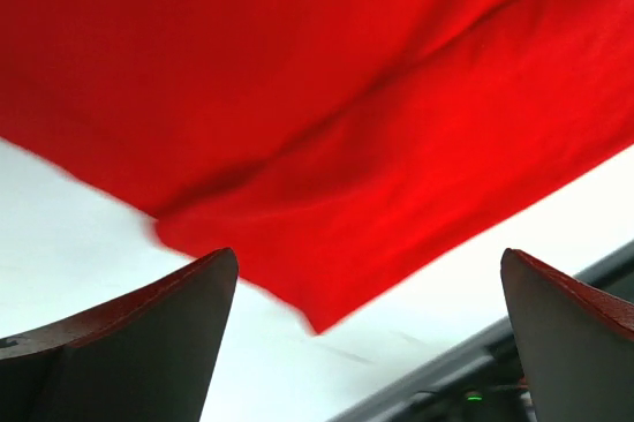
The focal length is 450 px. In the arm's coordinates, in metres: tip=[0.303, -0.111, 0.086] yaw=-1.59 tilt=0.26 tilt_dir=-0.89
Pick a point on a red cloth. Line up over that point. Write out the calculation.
Red cloth: pixel (329, 102)
Where the gripper would land: (331, 146)
Offset right in the image: about 0.001 m
Offset up in the image: about 0.022 m
Image right, in the arm's axes = (cos(yaw), sin(yaw)) = (cos(-1.59), sin(-1.59)) = (-0.019, -1.000)
Image up, in the arm's axes = (-sin(yaw), cos(yaw)) = (1.000, -0.019)
Move = offset right * image right + offset up * image up = 0.001 * (-0.019, -1.000) + 0.022 * (1.000, -0.019) = (0.022, -0.001) m
Goal = tip + move = (0.303, -0.111) + (0.022, -0.001) = (0.325, -0.112) m
Length of the move = sqrt(0.022^2 + (-0.001)^2) = 0.022 m
Lined up before the move (within 0.02 m)? 0.022 >= 0.02, so no
